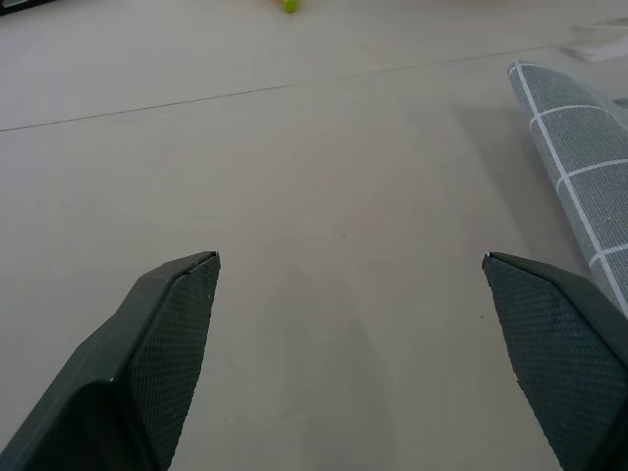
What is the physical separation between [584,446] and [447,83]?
25.5 centimetres

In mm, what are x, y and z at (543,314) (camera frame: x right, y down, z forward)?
(45, 15, 76)

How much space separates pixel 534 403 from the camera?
0.261 ft

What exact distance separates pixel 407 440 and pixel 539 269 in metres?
0.070

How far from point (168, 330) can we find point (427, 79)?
0.261 meters

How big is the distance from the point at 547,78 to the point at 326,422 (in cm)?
21.0

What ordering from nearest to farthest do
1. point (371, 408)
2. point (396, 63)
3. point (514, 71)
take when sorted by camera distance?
1. point (371, 408)
2. point (514, 71)
3. point (396, 63)

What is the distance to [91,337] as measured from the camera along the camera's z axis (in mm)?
64

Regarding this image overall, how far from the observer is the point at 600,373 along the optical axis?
6.1 centimetres

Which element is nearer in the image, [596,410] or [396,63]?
[596,410]

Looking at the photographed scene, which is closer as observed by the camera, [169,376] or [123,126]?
[169,376]

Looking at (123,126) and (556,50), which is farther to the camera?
(556,50)

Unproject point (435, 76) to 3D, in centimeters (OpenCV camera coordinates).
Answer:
(8.7, -11.7, 27.5)

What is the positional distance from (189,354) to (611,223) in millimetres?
162

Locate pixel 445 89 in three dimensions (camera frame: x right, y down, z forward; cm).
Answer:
(9.1, -10.2, 26.4)

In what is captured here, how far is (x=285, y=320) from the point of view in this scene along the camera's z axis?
5.70 inches

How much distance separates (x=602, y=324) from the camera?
0.063m

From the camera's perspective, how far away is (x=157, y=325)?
0.213ft

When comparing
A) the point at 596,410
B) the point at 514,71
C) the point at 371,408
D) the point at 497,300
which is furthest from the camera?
the point at 514,71

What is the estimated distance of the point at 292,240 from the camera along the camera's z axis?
0.173m

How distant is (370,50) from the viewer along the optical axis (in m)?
0.297

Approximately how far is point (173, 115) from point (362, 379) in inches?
7.45

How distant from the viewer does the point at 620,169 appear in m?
0.162
